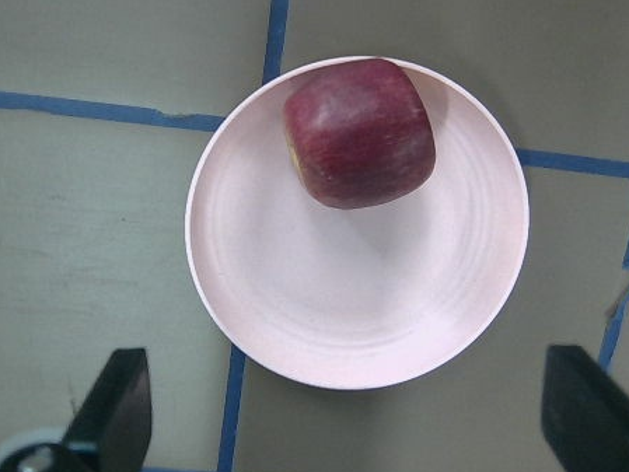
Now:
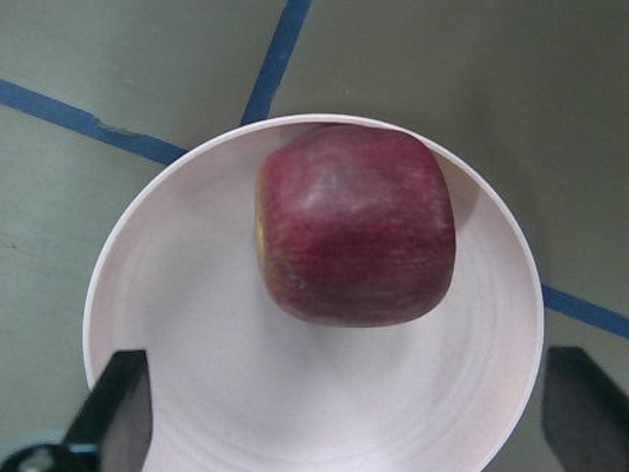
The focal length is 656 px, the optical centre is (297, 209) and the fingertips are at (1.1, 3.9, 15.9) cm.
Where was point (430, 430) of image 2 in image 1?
[463, 281]
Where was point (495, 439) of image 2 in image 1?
[511, 274]
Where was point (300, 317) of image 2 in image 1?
[336, 205]
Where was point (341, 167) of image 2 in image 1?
[335, 90]
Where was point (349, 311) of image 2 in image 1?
[368, 188]
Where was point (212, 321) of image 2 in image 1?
[278, 237]
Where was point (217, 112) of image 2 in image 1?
[243, 83]
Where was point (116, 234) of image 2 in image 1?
[195, 185]
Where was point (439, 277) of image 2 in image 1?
[423, 147]
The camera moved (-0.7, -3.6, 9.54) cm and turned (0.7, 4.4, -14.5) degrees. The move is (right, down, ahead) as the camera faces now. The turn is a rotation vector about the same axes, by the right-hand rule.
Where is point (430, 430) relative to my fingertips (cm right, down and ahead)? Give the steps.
Same point in image 1: (463, 281)
Lens distortion: small
Without the rotation = (463, 281) rotated by (-0.7, -4.4, 14.5) degrees = (387, 320)
Shift in y = 320 − 430 = -110 px
Pixels from centre = 320 − 209 = 111 px
Depth = (focal length × move down − pixels from centre × move ahead) ÷ shift = (656 × (-3.6) − 111 × 9.54) ÷ (-110) = (-2361.6 − 1058.94) ÷ (-110) = -3420.54 ÷ (-110) = 31.1 cm
Right of the camera = (x − centre x) × depth ÷ focal length = (430 − 297) × 31.1 ÷ 656 = 6.3 cm
Down from the camera = (y − centre y) × depth ÷ focal length = (430 − 209) × 31.1 ÷ 656 = 10.5 cm
From the fingertips = (right, down, depth) − fingertips = (6.3, 10.5, 31.1) − (1.1, 3.9, 15.9) = (5.2, 6.6, 15.2) cm
Is that point where the fingertips would close? no
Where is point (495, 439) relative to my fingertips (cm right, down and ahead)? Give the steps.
Same point in image 1: (511, 274)
Lens distortion: small
Without the rotation = (511, 274) rotated by (-0.7, -4.4, 14.5) degrees = (434, 325)
Shift in y = 325 − 439 = -114 px
Pixels from centre = 325 − 209 = 116 px
Depth = (focal length × move down − pixels from centre × move ahead) ÷ shift = (656 × (-3.6) − 116 × 9.54) ÷ (-114) = (-2361.6 − 1106.64) ÷ (-114) = -3468.24 ÷ (-114) = 30.4 cm
Right of the camera = (x − centre x) × depth ÷ focal length = (495 − 297) × 30.4 ÷ 656 = 9.2 cm
Down from the camera = (y − centre y) × depth ÷ focal length = (439 − 209) × 30.4 ÷ 656 = 10.7 cm
From the fingertips = (right, down, depth) − fingertips = (9.2, 10.7, 30.4) − (1.1, 3.9, 15.9) = (8.1, 6.8, 14.5) cm
Is that point where the fingertips would close? no
